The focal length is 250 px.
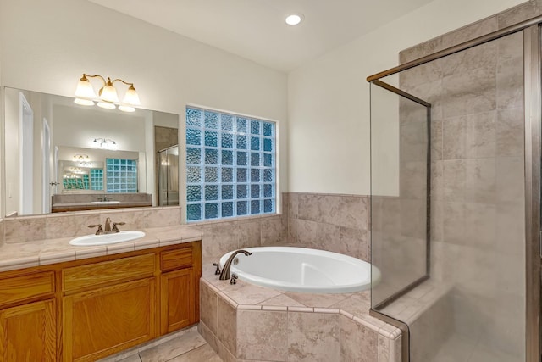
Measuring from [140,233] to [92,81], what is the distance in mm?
1311

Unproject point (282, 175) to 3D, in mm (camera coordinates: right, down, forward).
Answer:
(152, -68, 3367)

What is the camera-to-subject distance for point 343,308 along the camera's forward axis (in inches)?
63.2

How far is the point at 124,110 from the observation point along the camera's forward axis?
7.34 ft

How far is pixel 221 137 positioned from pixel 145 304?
1811mm

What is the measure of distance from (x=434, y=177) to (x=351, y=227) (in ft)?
3.44

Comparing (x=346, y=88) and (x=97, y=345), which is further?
(x=346, y=88)

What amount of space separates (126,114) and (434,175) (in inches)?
99.9

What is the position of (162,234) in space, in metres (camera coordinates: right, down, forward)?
(-0.90, 0.44, 2.09)

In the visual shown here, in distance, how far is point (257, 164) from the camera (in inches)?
129

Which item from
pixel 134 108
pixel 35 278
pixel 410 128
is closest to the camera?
pixel 35 278

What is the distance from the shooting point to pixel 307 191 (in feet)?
10.3

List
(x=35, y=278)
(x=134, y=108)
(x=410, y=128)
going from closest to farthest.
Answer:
(x=35, y=278)
(x=410, y=128)
(x=134, y=108)

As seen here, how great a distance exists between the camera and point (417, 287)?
1684mm

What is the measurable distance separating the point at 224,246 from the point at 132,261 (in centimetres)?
111

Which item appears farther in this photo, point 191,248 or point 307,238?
point 307,238

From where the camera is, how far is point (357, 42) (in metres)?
2.58

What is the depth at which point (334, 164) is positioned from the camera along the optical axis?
9.25ft

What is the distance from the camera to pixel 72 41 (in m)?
2.00

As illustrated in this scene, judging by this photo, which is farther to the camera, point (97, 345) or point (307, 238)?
point (307, 238)

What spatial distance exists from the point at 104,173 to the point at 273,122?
6.68 feet

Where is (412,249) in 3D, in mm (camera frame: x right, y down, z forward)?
(989, 481, 1771)

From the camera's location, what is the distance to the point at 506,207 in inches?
51.0
